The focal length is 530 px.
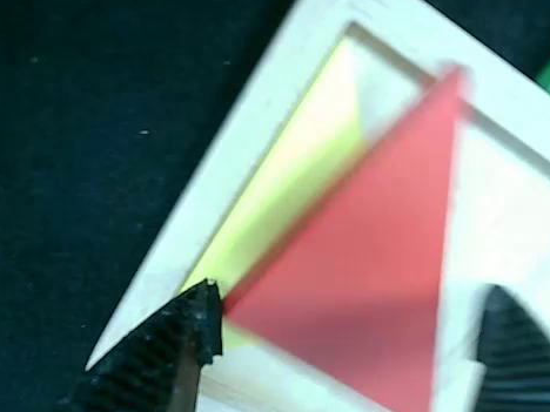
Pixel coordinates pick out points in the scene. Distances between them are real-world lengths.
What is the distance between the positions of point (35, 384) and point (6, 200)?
6.1 centimetres

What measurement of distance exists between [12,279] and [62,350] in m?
0.026

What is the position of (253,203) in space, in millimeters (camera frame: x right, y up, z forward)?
(-5, 1, 125)

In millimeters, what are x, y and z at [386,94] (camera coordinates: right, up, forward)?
(24, 24, 117)

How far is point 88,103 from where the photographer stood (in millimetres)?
120

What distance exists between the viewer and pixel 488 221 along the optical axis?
134mm

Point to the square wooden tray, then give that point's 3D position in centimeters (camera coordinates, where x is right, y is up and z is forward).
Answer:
[255,128], at (-0.4, 1.7, 11.6)

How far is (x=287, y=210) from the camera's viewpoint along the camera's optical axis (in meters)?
0.126

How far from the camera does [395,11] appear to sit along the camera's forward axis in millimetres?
103

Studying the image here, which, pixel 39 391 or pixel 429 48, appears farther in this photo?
pixel 39 391

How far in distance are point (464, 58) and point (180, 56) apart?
0.058 metres

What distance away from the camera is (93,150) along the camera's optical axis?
0.409ft

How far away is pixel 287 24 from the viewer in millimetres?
105

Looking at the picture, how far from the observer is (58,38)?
0.114 meters

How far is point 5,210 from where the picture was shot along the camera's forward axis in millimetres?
131

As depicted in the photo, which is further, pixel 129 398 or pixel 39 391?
pixel 39 391

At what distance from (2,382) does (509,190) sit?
15.0 centimetres

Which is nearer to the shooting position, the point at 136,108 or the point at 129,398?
the point at 129,398

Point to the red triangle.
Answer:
(384, 234)
